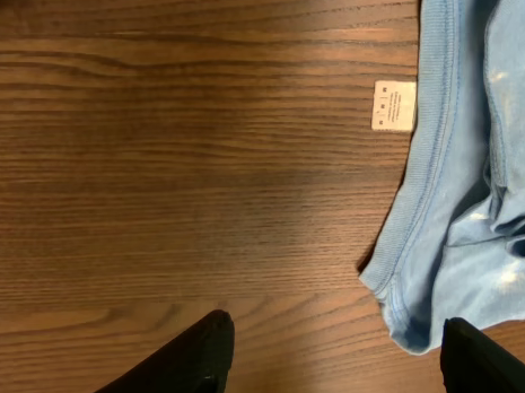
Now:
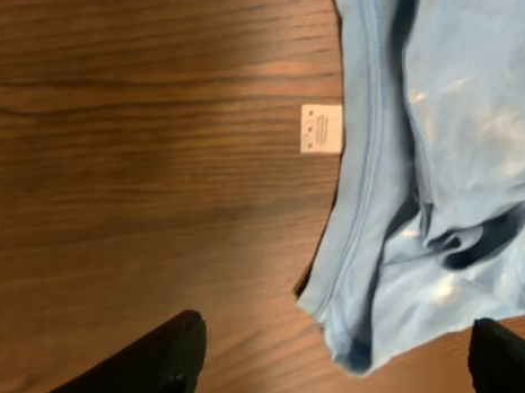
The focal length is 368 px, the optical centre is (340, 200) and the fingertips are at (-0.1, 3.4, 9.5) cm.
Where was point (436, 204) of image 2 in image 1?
[509, 188]
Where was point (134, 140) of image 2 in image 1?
[223, 97]
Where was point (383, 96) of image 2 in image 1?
[460, 74]
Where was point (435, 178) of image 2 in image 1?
[510, 161]
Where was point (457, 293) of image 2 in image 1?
[522, 281]
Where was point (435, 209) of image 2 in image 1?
[507, 193]
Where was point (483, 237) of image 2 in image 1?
out of view
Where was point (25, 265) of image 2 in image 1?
[117, 208]
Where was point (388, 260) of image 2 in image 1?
[453, 242]
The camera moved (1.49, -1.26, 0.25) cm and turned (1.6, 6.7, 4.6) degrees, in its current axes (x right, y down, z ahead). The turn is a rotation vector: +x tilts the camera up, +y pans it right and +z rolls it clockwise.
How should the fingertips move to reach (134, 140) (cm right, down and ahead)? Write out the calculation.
In image 1: (223, 97)
Lens distortion: small
With the camera's turn undone = (223, 97) rotated by (-1.6, -6.7, -4.6) degrees = (167, 115)
Parallax in x = 167 - 134 = 33 px
Pixels from centre = 167 - 340 = -173 px
Depth = (focal length * move right - pixels from centre * move ahead) / parallax = (368 * 1.49 - (-173) * 0.25) / 33 = (548.32 - (-43.25)) / 33 = 591.57 / 33 = 17.9 cm
Right of the camera = (x - centre x) * depth / focal length = (134 - 340) * 17.9 / 368 = -10.0 cm
Down from the camera = (y - centre y) * depth / focal length = (140 - 200) * 17.9 / 368 = -2.9 cm
Offset = (right, down, depth) - fingertips = (-10.0, -2.9, 17.9) - (-0.1, 3.4, 9.5) = (-9.9, -6.3, 8.4) cm
Between the fingers? no
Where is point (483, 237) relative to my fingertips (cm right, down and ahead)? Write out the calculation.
In image 1: out of view, so can't triangulate
Depth by eye: about 24.3 cm
Right of the camera = (x - centre x) * depth / focal length = (483 - 340) * 24.3 / 368 = 9.4 cm
Down from the camera = (y - centre y) * depth / focal length = (237 - 200) * 24.3 / 368 = 2.4 cm
Offset = (right, down, depth) - fingertips = (9.4, 2.4, 24.3) - (-0.1, 3.4, 9.5) = (9.5, -1.0, 14.8) cm
Between the fingers? no
